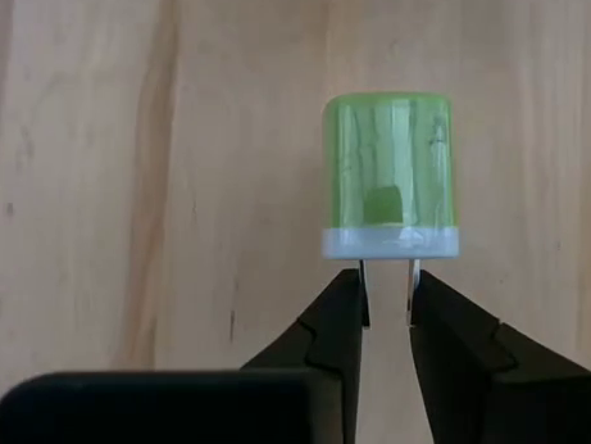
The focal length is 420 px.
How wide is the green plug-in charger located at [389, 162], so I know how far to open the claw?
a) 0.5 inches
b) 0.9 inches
b)
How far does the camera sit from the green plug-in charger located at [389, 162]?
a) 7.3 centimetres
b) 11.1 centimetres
a)
